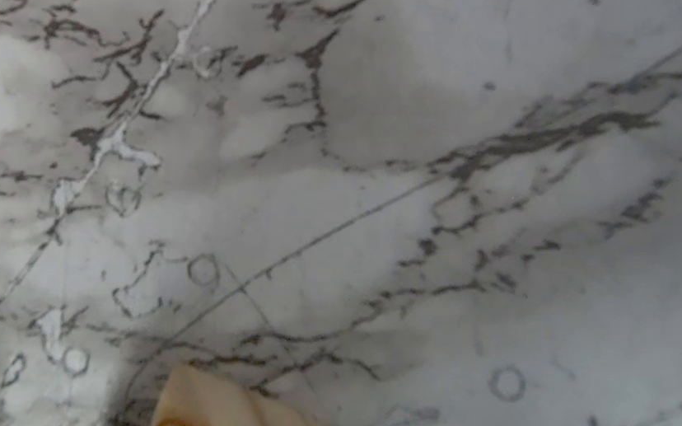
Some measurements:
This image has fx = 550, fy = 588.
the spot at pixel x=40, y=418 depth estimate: 10 centimetres.
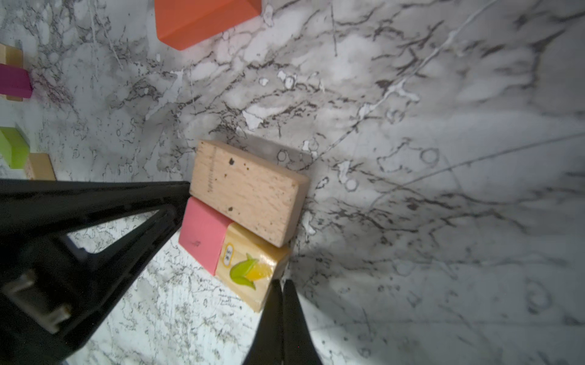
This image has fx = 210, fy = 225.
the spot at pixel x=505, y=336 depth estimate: 7 centimetres.
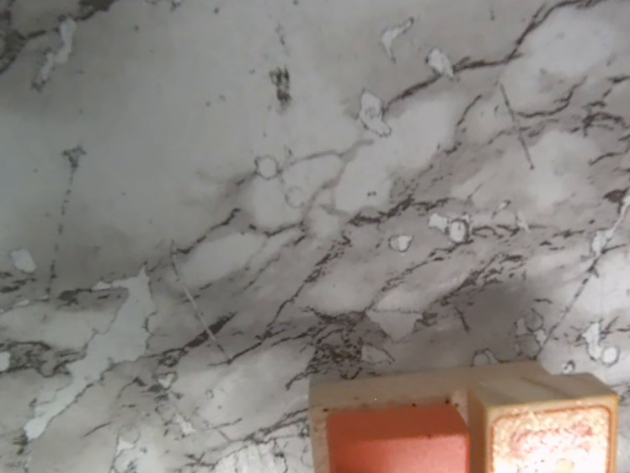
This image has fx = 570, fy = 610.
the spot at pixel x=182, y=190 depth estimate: 14 centimetres.
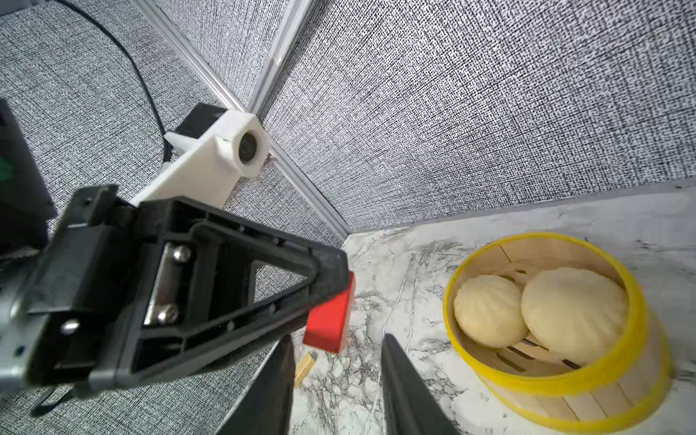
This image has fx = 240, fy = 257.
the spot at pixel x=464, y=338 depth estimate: 27 centimetres.
